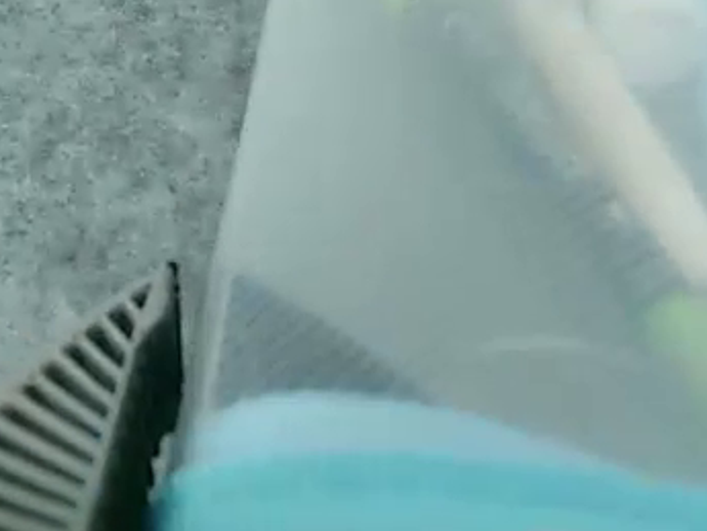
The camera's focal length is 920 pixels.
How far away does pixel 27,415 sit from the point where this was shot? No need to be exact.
10 centimeters

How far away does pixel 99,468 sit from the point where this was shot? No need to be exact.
9 centimeters

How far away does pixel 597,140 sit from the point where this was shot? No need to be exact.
20 centimeters

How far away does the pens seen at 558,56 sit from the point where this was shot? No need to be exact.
21 centimeters

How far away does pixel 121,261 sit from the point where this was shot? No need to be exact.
19 centimeters

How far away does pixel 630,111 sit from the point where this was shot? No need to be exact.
20 centimeters

